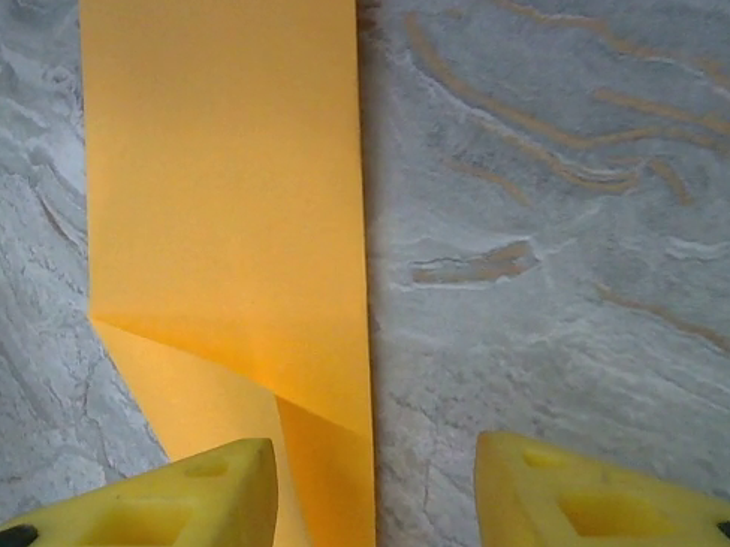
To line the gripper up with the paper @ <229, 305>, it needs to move 3.4 cm to the left.
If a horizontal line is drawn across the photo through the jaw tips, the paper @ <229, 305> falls above it.
